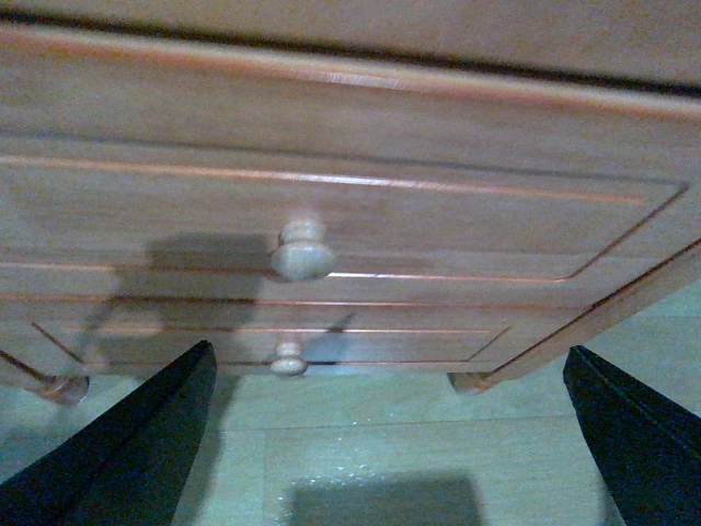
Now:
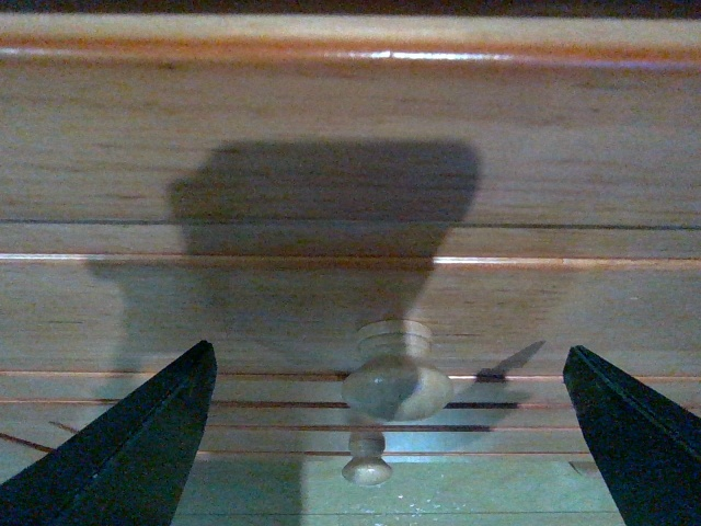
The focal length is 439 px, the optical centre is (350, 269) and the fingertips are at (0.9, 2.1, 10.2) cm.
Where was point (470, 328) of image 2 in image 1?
[346, 223]
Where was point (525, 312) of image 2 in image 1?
[380, 216]
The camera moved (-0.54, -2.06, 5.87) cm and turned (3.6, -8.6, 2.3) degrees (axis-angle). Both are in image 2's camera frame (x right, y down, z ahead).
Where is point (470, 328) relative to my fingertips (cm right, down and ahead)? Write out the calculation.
Match in image 1: (346, 223)
Lens distortion: small
Corrected for the turn = (346, 223) rotated by (-3.6, 8.6, -2.3) degrees = (411, 249)
Parallax in y = 249 - 328 = -79 px
Pixels from centre = 249 - 269 = -20 px
Depth = (focal length * move down - pixels from centre * move ahead) / parallax = (439 * (-2.06) - (-20) * 5.87) / (-79) = (-904.34 - (-117.4)) / (-79) = -786.94 / (-79) = 10.0 cm
Right of the camera = (x - centre x) * depth / focal length = (470 - 350) * 10.0 / 439 = 2.7 cm
Down from the camera = (y - centre y) * depth / focal length = (328 - 269) * 10.0 / 439 = 1.3 cm
Offset = (right, down, depth) - fingertips = (2.7, 1.3, 10.0) - (0.9, 2.1, 10.2) = (1.8, -0.8, -0.2) cm
Between the fingers? yes
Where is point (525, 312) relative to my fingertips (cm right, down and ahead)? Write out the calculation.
Match in image 1: (380, 216)
Lens distortion: small
Corrected for the turn = (380, 216) rotated by (-3.6, 8.6, -2.3) degrees = (445, 241)
Parallax in x = 445 - 525 = -80 px
Pixels from centre = 445 - 350 = 95 px
Depth = (focal length * move right - pixels from centre * move ahead) / parallax = (439 * (-0.54) - 95 * 5.87) / (-80) = (-237.06 - 557.65) / (-80) = -794.71 / (-80) = 9.9 cm
Right of the camera = (x - centre x) * depth / focal length = (525 - 350) * 9.9 / 439 = 3.9 cm
Down from the camera = (y - centre y) * depth / focal length = (312 - 269) * 9.9 / 439 = 1.0 cm
Offset = (right, down, depth) - fingertips = (3.9, 1.0, 9.9) - (0.9, 2.1, 10.2) = (3.0, -1.1, -0.3) cm
Between the fingers? maybe
